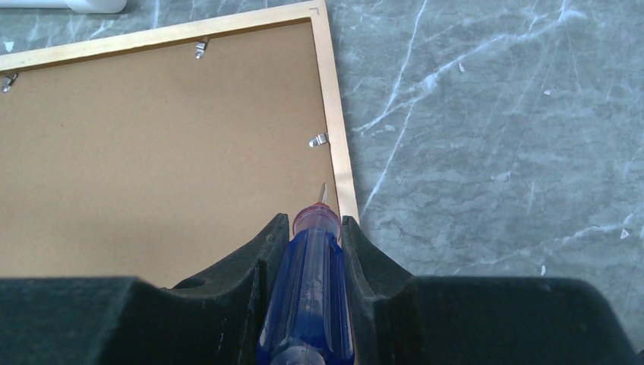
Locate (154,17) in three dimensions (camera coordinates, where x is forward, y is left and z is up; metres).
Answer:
(0.316, 0.168, 0.158)

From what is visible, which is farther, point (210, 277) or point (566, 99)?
point (566, 99)

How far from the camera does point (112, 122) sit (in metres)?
0.31

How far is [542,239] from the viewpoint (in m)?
0.28

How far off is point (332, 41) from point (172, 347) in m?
0.30

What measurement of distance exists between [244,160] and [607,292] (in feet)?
1.07

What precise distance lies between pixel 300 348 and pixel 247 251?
32 millimetres

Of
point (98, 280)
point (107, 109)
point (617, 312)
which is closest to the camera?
point (98, 280)

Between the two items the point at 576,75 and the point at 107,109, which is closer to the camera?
the point at 576,75

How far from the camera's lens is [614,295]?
10.55 inches

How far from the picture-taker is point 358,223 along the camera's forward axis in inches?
11.08

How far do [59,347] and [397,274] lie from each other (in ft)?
0.22

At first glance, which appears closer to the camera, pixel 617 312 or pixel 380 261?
pixel 380 261

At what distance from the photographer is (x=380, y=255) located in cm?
9.5

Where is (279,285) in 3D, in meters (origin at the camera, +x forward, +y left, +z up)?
(0.102, 0.015, -0.032)

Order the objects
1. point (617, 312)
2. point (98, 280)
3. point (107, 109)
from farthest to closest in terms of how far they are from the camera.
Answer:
point (107, 109) > point (617, 312) > point (98, 280)

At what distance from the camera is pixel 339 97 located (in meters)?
0.29

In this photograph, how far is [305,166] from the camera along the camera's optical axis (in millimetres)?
292

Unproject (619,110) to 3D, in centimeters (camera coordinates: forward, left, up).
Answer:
(28.2, -25.3, 6.1)

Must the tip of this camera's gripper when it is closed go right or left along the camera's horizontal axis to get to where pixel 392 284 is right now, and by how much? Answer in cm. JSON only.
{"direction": "right", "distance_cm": 2.0}

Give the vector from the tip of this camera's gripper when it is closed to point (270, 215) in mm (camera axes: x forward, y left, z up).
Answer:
(141, 45, -12)

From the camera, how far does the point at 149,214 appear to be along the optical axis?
0.973ft

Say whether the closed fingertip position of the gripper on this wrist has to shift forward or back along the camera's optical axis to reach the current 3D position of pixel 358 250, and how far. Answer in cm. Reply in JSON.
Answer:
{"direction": "back", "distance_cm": 5.0}

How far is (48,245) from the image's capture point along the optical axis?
0.30m

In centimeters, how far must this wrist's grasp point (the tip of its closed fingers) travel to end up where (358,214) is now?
14.0

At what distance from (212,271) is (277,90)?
242 mm

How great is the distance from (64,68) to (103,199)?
13.6 centimetres
